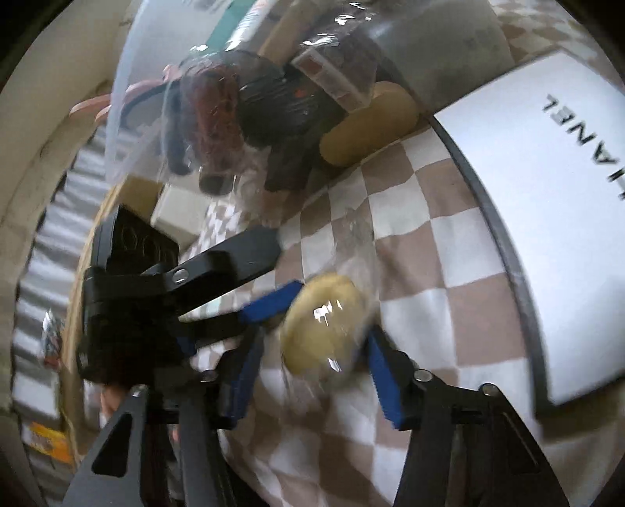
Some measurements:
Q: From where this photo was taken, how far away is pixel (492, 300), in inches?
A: Close to 3.2 in.
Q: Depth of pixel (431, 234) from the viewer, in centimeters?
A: Somewhere near 11.6 cm.
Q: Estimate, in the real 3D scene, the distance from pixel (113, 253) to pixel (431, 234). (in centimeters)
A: I'd say 19.5 cm.
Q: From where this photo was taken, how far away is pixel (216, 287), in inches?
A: Looks like 3.7 in.
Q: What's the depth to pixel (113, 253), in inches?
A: Estimated at 4.7 in.
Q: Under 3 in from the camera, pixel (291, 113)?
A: no
